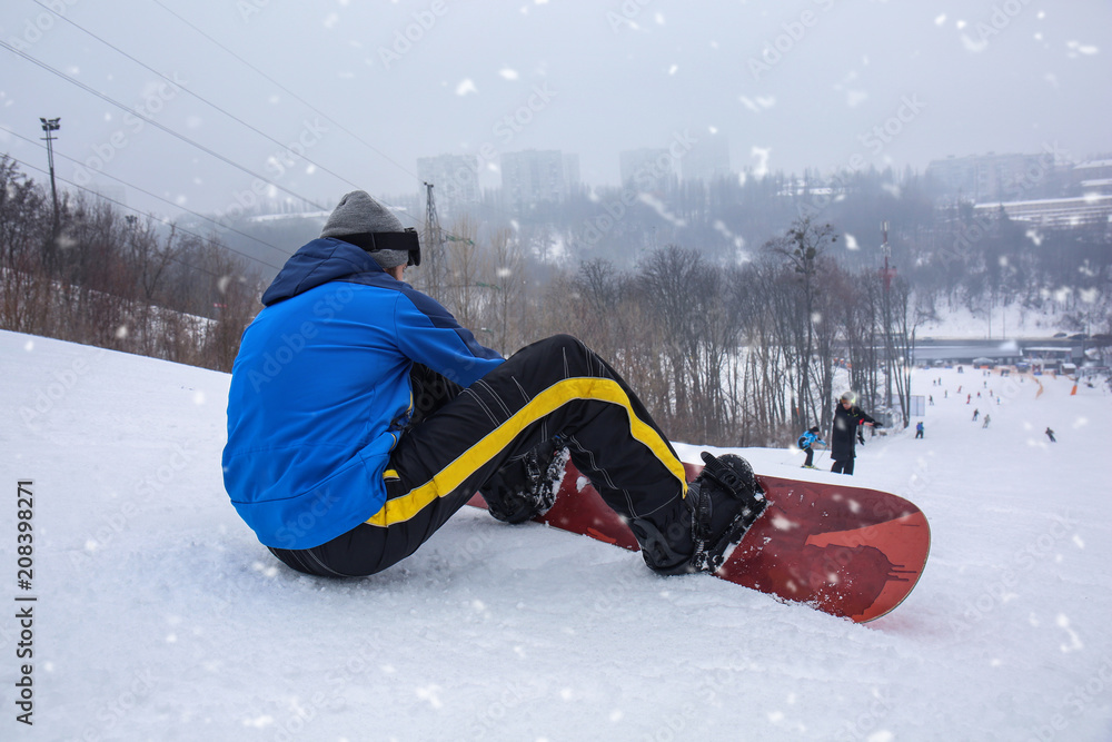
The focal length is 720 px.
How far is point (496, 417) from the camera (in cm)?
140.8
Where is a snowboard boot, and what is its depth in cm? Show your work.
Location: (704, 520)
Edge pixels: (653, 570), (752, 473)
Span in pixels = √((752 - 653)² + (570 - 473)²) = 139 px
True span ≈ 30.3 cm
Depth = focal length · true span / span in pixels = 720 · 30.3 / 139 = 156.9 cm
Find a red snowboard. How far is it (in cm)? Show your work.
Location: (793, 541)
Edge pixels: (473, 497), (923, 561)
Span in pixels = √((923 - 473)² + (561 - 497)²) = 455 px
True span ≈ 99.1 cm
Depth = focal length · true span / span in pixels = 720 · 99.1 / 455 = 156.8 cm
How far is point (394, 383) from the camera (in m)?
1.424
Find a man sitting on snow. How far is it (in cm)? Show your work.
Location: (437, 423)
Edge pixels: (237, 365), (757, 512)
Span in pixels = √((757 - 237)² + (512 - 365)²) = 540 px
True span ≈ 105.0 cm
Depth = focal length · true span / span in pixels = 720 · 105.0 / 540 = 140.0 cm
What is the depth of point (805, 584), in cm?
149.5
